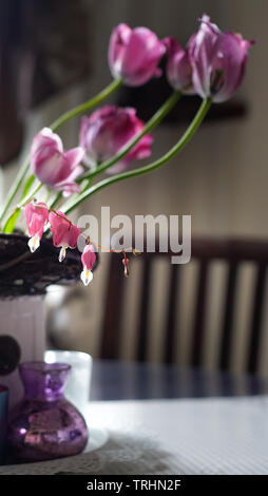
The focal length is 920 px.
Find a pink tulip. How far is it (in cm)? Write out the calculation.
Pixel: (217, 61)
Endpoints: (208, 16), (219, 101)
Span in the image = sqrt((219 - 208)**2 + (101 - 16)**2) = 86 px
Physical span ~ 7.5 cm
Depth = focal length * physical span / span in the image = 920 * 7.5 / 86 = 80.2 cm
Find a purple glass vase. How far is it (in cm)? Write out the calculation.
Pixel: (44, 416)
Endpoints: (43, 362), (45, 459)
Span in the image = sqrt((45 - 43)**2 + (459 - 362)**2) = 97 px
Physical span ~ 8.4 cm
Depth = focal length * physical span / span in the image = 920 * 8.4 / 97 = 79.7 cm
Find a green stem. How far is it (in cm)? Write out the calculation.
Pixel: (149, 166)
Endpoints: (64, 212), (210, 105)
Span in the image = sqrt((210 - 64)**2 + (212 - 105)**2) = 181 px
Physical span ~ 16.0 cm
Depth = focal length * physical span / span in the image = 920 * 16.0 / 181 = 81.3 cm
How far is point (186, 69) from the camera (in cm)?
86.2
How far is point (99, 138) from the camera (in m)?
0.866
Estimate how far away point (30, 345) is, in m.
0.859
